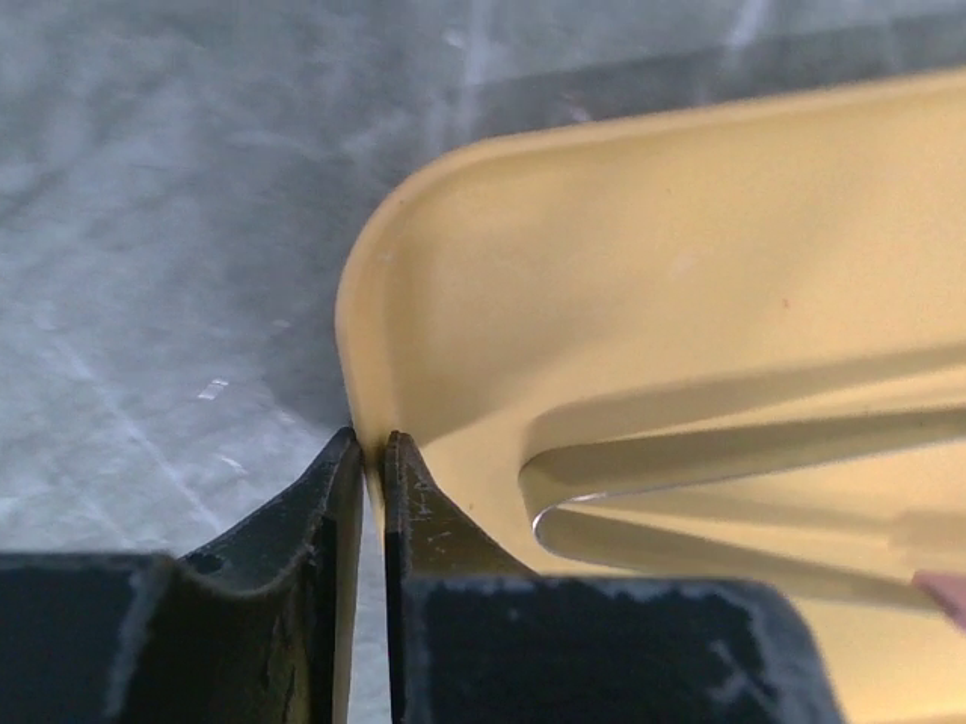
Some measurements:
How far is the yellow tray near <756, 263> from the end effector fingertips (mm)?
About 91 millimeters from the yellow tray near <756, 263>.
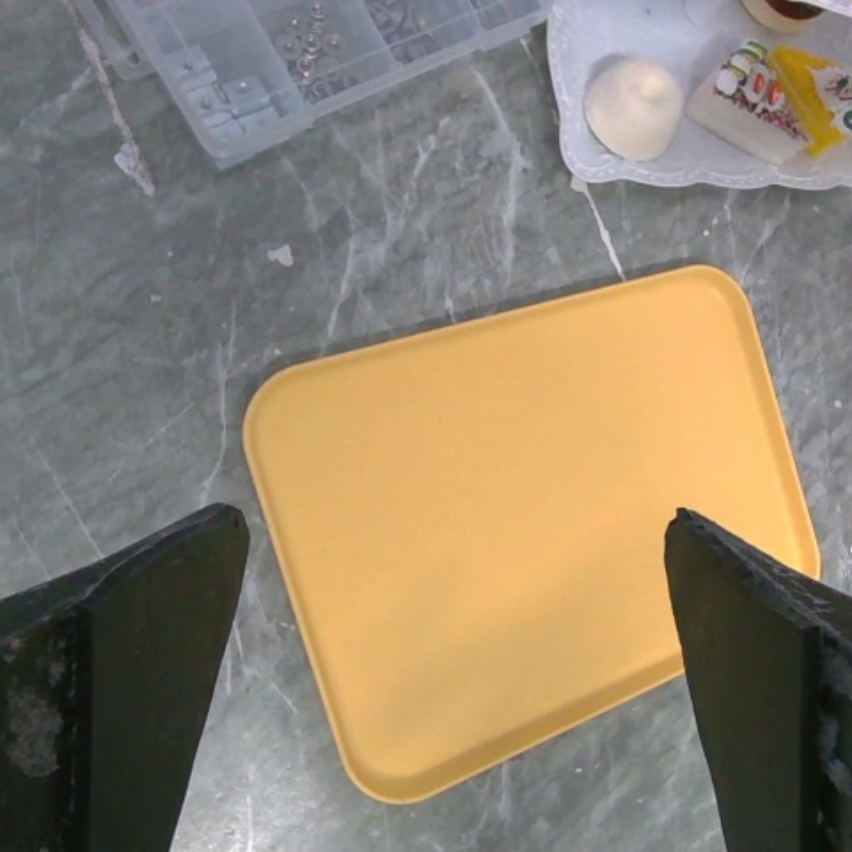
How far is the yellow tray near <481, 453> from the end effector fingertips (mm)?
About 261 millimeters from the yellow tray near <481, 453>.
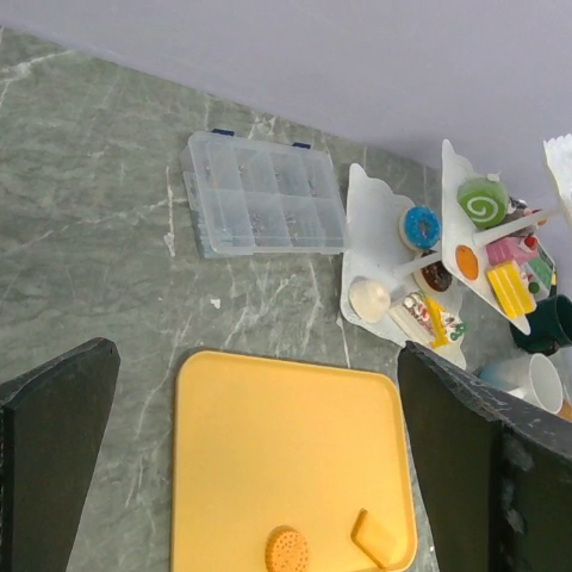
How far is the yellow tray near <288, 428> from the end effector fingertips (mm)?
About 417 millimeters from the yellow tray near <288, 428>.
